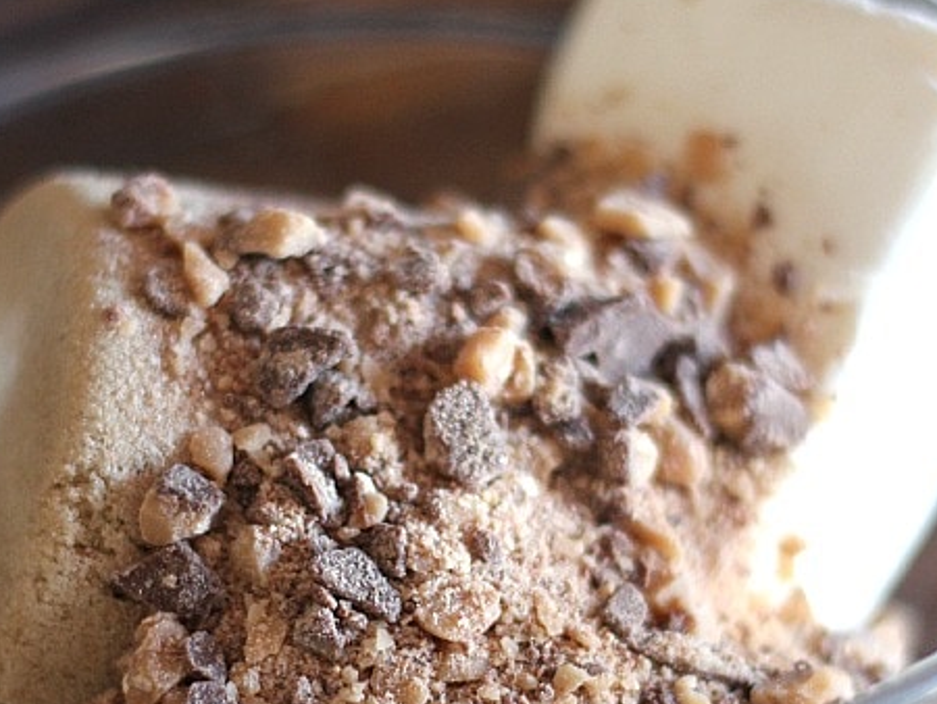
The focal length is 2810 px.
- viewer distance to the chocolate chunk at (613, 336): 0.336 metres
